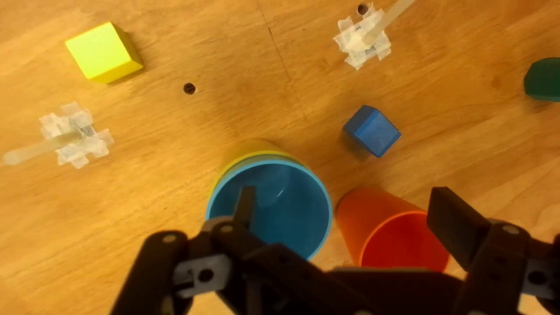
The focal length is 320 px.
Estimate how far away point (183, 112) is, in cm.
26.9
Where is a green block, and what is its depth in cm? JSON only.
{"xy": [543, 73], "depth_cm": 29.3}
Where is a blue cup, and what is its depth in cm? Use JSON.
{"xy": [292, 211], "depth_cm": 25.3}
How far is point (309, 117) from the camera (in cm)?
28.8
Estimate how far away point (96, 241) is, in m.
0.288
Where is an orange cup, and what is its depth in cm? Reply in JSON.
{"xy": [391, 241], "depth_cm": 31.0}
